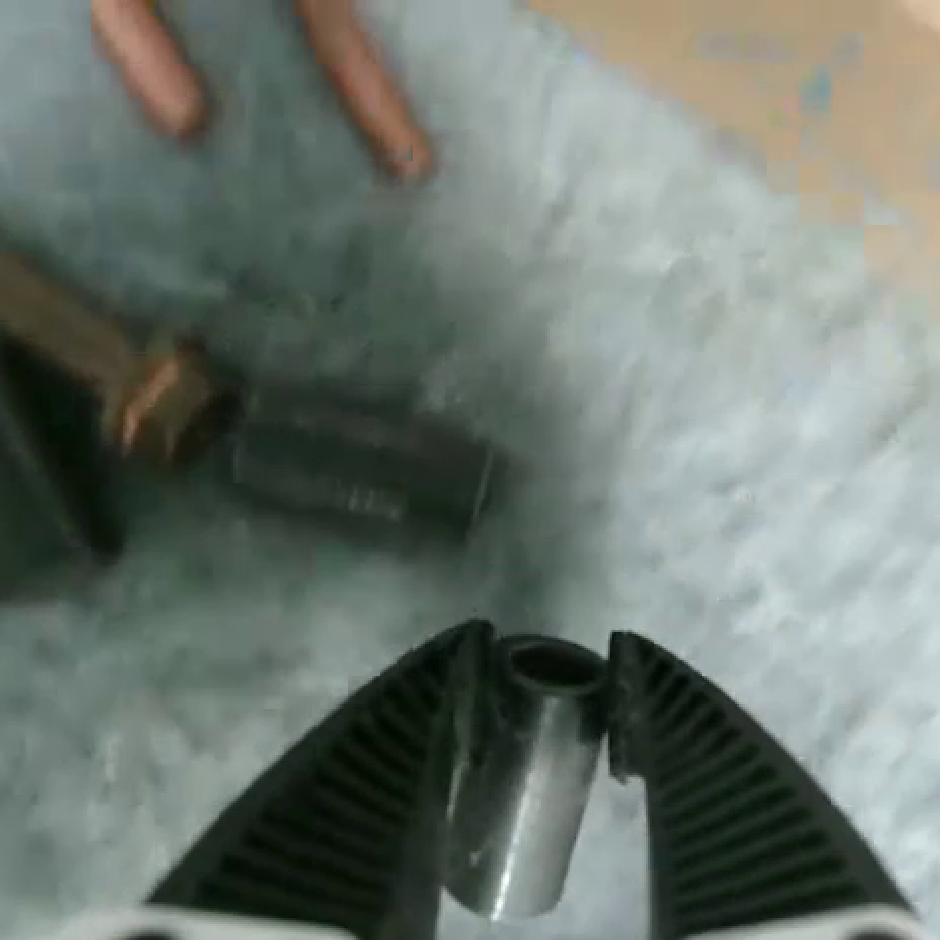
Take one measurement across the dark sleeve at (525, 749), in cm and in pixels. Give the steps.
True span ≈ 3.7 cm
Opposite edges: (489, 918), (549, 638)
Apparent span = √((549 - 489)² + (918 - 638)²) = 286 px
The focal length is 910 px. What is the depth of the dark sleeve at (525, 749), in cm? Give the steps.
Distance = focal length · true span / apparent span = 910 · 3.7 / 286 = 11.8 cm
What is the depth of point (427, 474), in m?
0.13
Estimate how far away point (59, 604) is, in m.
0.13
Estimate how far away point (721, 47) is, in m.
0.14
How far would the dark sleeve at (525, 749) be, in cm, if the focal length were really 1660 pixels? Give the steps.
Distance = focal length · true span / apparent span = 1660 · 3.7 / 286 = 21.5 cm
